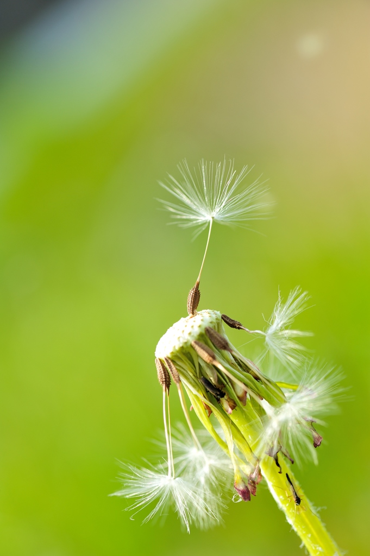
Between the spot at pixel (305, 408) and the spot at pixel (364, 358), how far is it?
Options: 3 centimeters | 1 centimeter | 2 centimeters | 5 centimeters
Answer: 5 centimeters
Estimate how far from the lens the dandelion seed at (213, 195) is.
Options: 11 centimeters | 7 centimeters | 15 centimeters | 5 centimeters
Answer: 7 centimeters
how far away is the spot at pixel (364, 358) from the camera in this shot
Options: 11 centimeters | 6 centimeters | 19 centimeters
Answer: 11 centimeters
